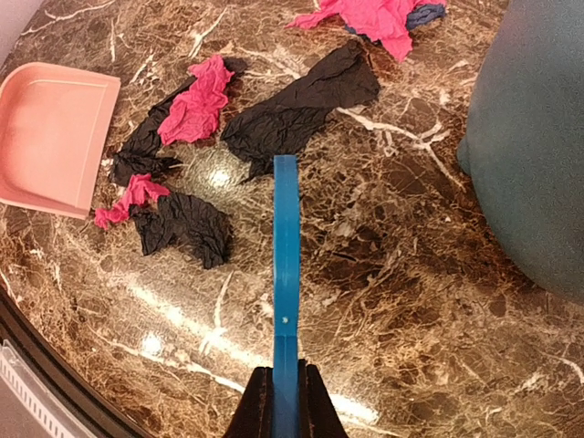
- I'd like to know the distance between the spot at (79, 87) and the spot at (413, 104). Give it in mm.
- Roughly 314 mm.
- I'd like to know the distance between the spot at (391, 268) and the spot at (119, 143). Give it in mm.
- Roughly 269 mm.
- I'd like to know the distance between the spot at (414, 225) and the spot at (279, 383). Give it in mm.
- Roughly 168 mm.
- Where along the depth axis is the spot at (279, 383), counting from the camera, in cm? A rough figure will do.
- Roughly 8 cm.
